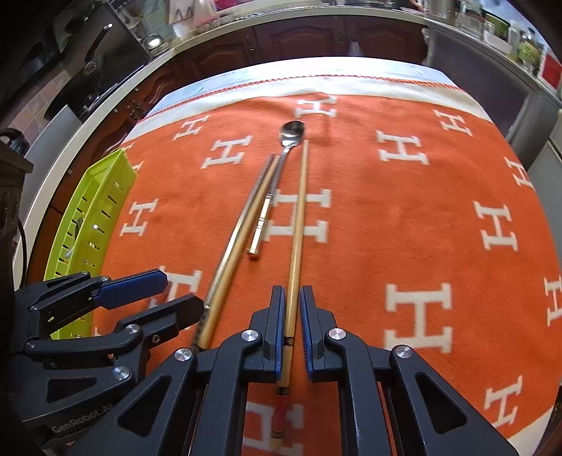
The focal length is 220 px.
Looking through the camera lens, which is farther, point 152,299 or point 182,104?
point 182,104

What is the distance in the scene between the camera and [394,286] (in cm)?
12.1

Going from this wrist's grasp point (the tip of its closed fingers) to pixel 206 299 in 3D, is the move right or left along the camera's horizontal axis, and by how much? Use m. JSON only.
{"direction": "left", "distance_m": 0.059}

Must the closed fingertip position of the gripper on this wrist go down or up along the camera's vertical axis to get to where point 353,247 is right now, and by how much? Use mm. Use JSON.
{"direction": "up", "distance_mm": 32}

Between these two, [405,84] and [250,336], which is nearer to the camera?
[250,336]

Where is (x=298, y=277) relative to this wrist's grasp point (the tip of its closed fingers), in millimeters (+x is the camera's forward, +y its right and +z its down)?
(3, 4, -14)

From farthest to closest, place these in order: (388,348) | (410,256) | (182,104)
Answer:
(182,104)
(410,256)
(388,348)

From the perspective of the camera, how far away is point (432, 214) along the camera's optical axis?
13.6 centimetres

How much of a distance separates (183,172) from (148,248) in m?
0.090

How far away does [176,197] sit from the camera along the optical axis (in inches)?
7.49

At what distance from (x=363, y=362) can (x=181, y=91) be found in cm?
57.3

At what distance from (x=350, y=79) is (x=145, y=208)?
31.9 centimetres

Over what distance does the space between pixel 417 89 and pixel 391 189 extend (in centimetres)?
22.0

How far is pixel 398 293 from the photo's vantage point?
0.119m

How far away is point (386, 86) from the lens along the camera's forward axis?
8.85 inches

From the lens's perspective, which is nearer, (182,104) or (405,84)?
(405,84)

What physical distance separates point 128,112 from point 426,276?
78.2 cm

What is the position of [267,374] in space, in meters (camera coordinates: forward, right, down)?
(0.067, -0.008, 0.048)

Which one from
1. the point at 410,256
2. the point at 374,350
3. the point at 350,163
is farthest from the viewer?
the point at 350,163

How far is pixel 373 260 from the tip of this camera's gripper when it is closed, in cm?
5.7

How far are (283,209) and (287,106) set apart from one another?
150 millimetres

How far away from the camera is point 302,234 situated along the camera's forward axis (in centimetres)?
14.7

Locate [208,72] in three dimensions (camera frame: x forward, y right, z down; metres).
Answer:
(0.697, -0.368, -0.756)

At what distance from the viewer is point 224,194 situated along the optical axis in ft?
0.582

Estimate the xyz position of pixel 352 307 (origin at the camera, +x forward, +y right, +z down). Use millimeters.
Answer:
(121, 37, 40)

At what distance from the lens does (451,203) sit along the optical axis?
0.136m

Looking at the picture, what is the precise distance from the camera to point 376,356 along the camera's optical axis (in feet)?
0.234
